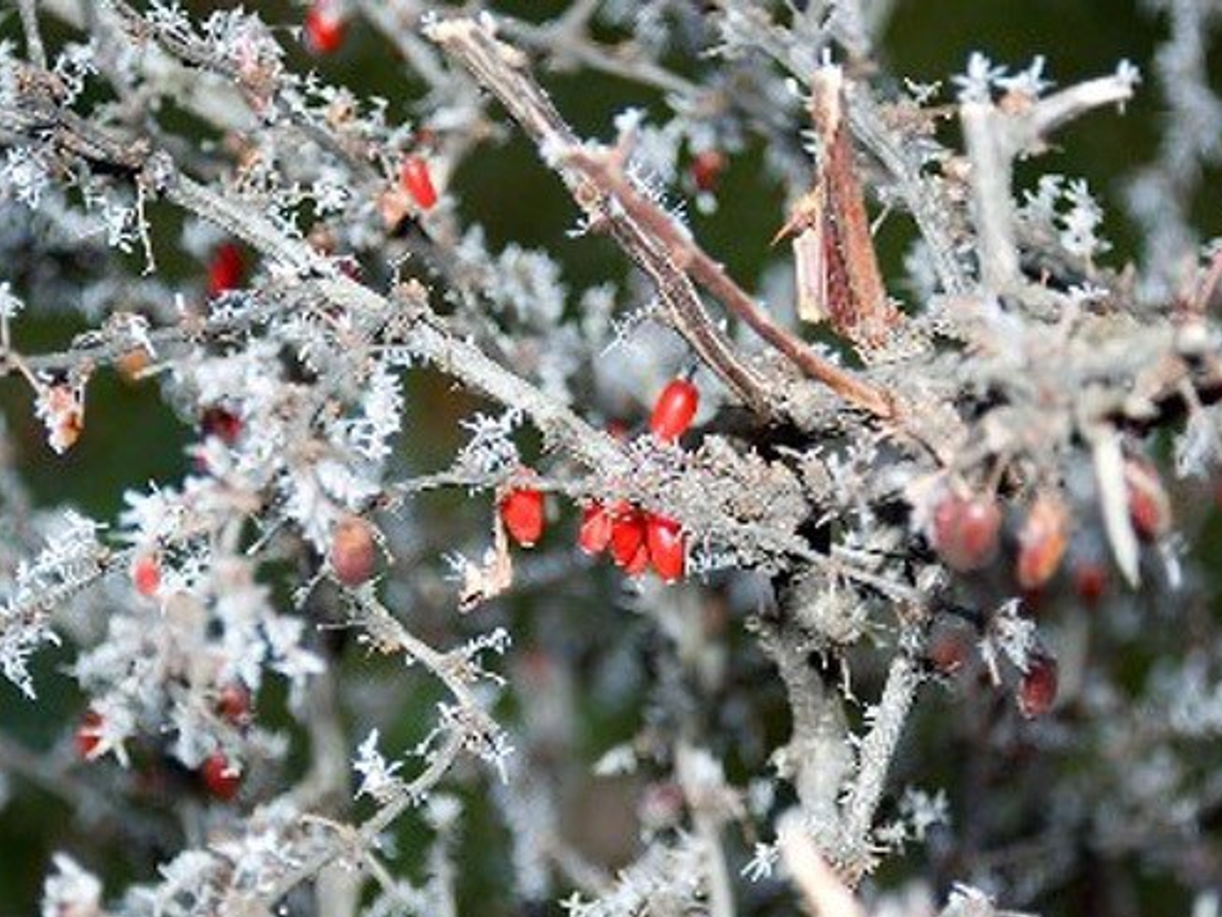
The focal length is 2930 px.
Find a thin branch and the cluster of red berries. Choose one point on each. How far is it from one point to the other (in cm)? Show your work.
Thin branch: at (625, 229), depth ≈ 32.3 cm
Cluster of red berries: at (618, 516), depth ≈ 33.5 cm
Offset across the image ≈ 3.2 cm
Depth offset = 33.5 - 32.3 = 1.2 cm
Distance = √(offset across the image² + depth offset²) = √(3.2² + 1.2²) = 3.4 cm
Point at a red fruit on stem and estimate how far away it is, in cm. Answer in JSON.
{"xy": [1042, 541], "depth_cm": 29.0}
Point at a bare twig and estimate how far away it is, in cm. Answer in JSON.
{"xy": [846, 224], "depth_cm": 34.1}
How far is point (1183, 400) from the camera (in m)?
0.291
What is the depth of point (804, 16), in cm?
38.3
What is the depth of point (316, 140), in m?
0.366
